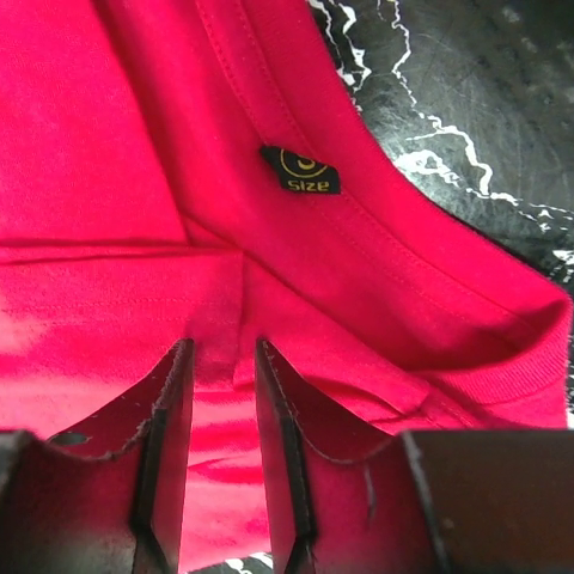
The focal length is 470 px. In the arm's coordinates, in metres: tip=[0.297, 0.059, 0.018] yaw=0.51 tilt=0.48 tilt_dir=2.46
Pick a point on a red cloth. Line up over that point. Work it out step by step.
Red cloth: pixel (65, 206)
Going straight down, the gripper lands at: (223, 351)
Gap right in the image ~ -0.046 m
Gap up in the image ~ 0.046 m
Image right, in the arm's axes = (cos(yaw), sin(yaw)) = (cos(0.51), sin(0.51)) = (0.873, 0.488)
Image up, in the arm's axes = (-sin(yaw), cos(yaw)) = (-0.488, 0.873)
Move = gap right * image right + gap up * image up = -0.046 * (0.873, 0.488) + 0.046 * (-0.488, 0.873) = (-0.063, 0.018) m
Target = tip + move = (0.297, 0.059) + (-0.063, 0.018) = (0.234, 0.077) m
Distance to move = sqrt((-0.063)**2 + 0.018**2) = 0.066 m
Lined up already (within 0.02 m)? 0.066 >= 0.02, so no
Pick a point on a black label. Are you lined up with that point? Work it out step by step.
Black label: pixel (301, 173)
Going straight down, the gripper lands at: (223, 351)
Gap right in the image ~ 0.021 m
Gap up in the image ~ 0.057 m
Image right, in the arm's axes = (cos(yaw), sin(yaw)) = (cos(0.51), sin(0.51)) = (0.873, 0.488)
Image up, in the arm's axes = (-sin(yaw), cos(yaw)) = (-0.488, 0.873)
Move = gap right * image right + gap up * image up = 0.021 * (0.873, 0.488) + 0.057 * (-0.488, 0.873) = (-0.009, 0.060) m
Target = tip + move = (0.297, 0.059) + (-0.009, 0.060) = (0.288, 0.119) m
Distance to move = sqrt((-0.009)**2 + 0.060**2) = 0.061 m
Lined up (within 0.02 m)? 0.061 >= 0.02, so no
